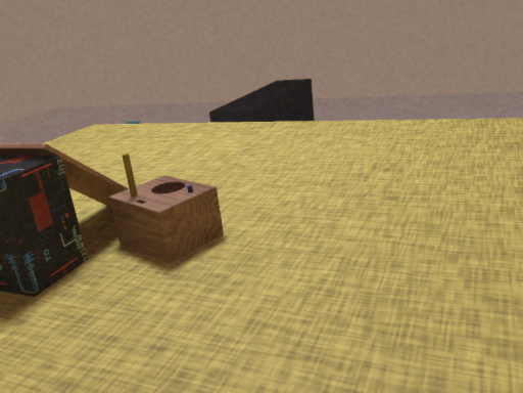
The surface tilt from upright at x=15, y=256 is 0 degrees.
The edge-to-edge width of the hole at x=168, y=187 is 35 mm.
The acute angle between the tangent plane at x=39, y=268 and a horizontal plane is 90 degrees.
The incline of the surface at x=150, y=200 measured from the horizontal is 0 degrees.
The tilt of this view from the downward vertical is 69 degrees.
